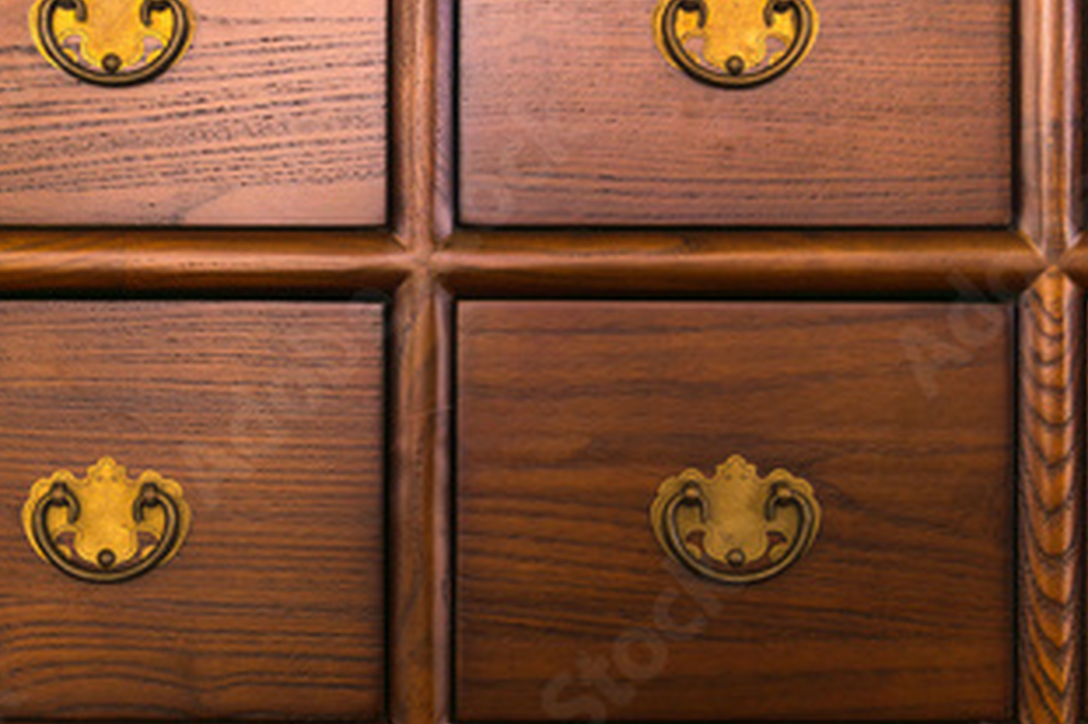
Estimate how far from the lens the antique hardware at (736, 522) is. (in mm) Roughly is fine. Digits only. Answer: 674
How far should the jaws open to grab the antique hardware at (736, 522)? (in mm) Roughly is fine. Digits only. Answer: 65
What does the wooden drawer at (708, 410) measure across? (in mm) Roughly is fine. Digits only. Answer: 220
